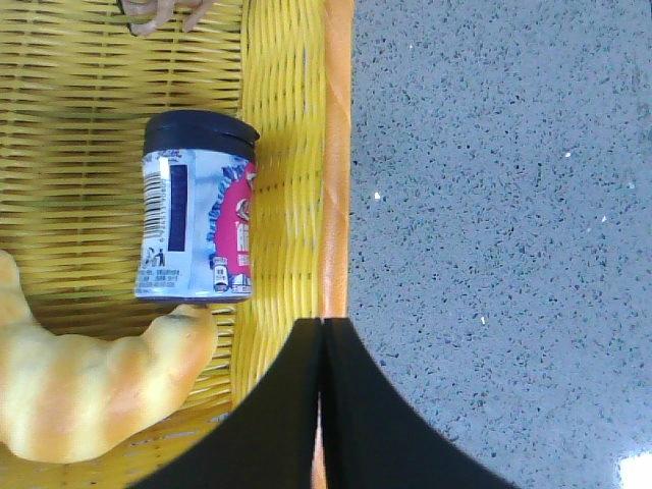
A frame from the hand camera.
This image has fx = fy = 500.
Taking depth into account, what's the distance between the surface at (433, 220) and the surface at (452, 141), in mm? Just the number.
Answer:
49
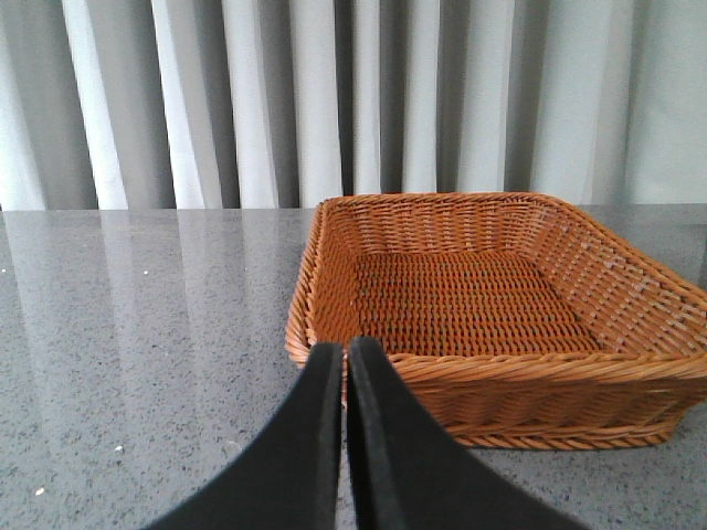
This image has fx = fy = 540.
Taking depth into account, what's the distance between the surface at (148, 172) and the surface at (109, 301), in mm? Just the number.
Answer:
346
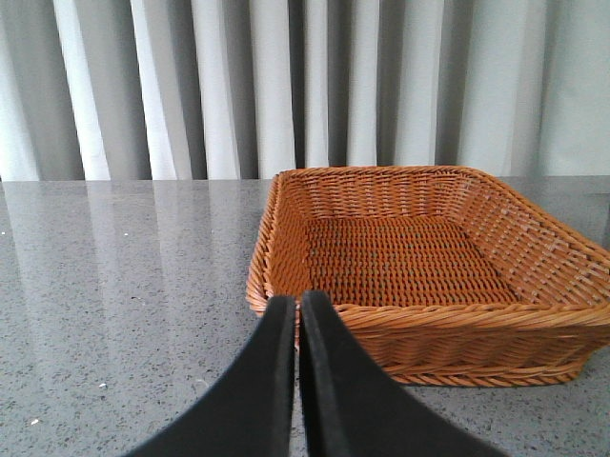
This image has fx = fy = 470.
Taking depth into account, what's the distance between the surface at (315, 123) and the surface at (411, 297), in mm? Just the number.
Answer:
435
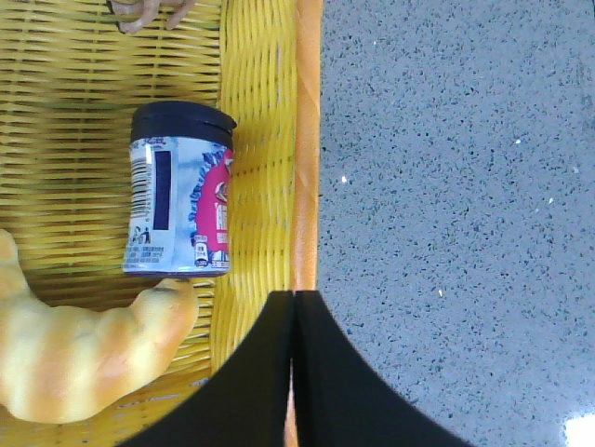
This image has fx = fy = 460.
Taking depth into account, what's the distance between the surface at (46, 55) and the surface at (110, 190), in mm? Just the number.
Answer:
77
